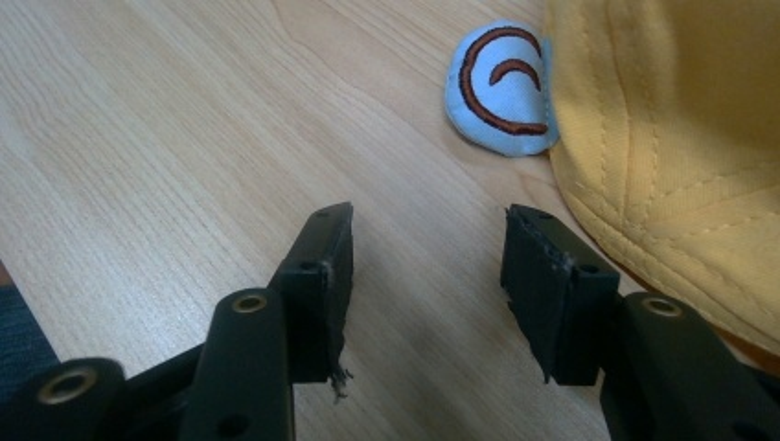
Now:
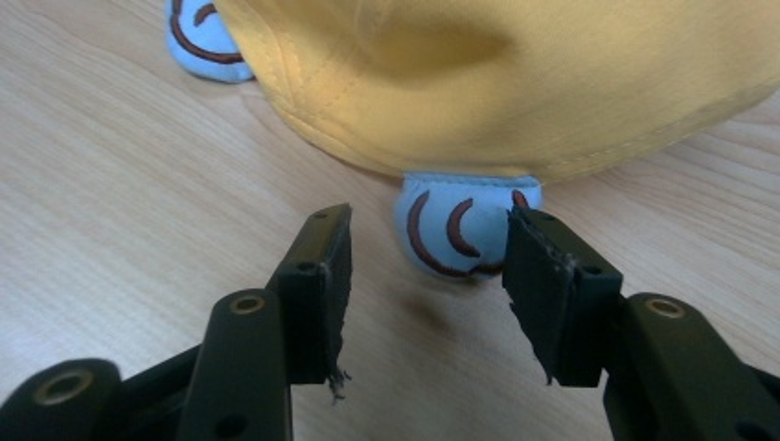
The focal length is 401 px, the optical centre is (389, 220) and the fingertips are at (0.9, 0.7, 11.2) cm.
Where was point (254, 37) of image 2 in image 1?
[592, 118]
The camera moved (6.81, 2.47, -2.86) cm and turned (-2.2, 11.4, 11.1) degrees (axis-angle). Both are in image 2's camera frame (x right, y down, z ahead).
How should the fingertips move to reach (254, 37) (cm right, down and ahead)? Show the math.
Same point in image 1: (592, 118)
Lens distortion: small
With the camera's turn undone = (592, 118) rotated by (2.2, -11.4, -11.1) degrees = (479, 82)
Parallax in x = 479 - 254 = 225 px
Pixels from centre = 479 - 389 = 90 px
Depth = (focal length * move right - pixels from centre * move ahead) / parallax = (401 * 6.81 - 90 * (-2.86)) / 225 = (2730.81 - (-257.4)) / 225 = 2988.21 / 225 = 13.3 cm
Right of the camera = (x - centre x) * depth / focal length = (254 - 389) * 13.3 / 401 = -4.5 cm
Down from the camera = (y - centre y) * depth / focal length = (37 - 220) * 13.3 / 401 = -6.1 cm
Offset = (right, down, depth) - fingertips = (-4.5, -6.1, 13.3) - (0.9, 0.7, 11.2) = (-5.4, -6.8, 2.1) cm
Between the fingers? no
